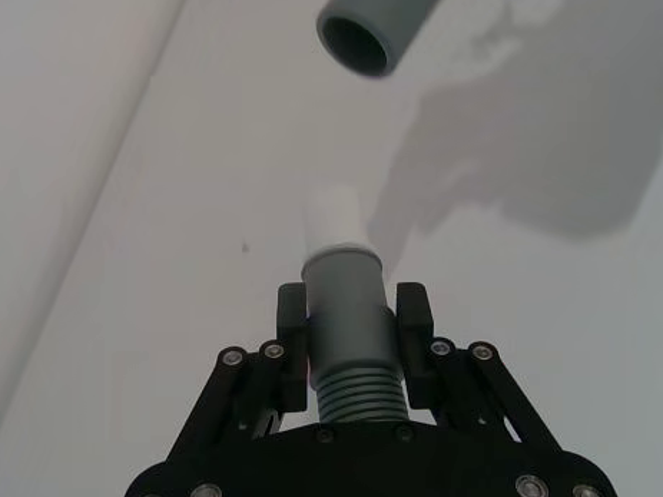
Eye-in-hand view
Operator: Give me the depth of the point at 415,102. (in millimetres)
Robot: 329 mm.
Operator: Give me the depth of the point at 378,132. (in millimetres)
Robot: 326 mm.
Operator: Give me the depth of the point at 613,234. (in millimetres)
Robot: 245 mm.
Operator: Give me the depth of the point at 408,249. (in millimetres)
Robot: 277 mm.
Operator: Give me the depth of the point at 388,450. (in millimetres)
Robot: 105 mm.
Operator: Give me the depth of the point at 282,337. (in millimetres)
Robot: 150 mm.
